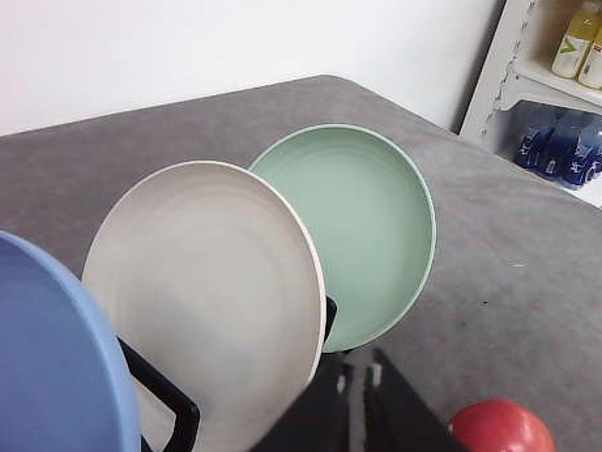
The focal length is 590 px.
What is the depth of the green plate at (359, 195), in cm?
55.0
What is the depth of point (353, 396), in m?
0.108
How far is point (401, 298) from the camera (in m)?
0.499
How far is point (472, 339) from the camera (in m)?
0.608
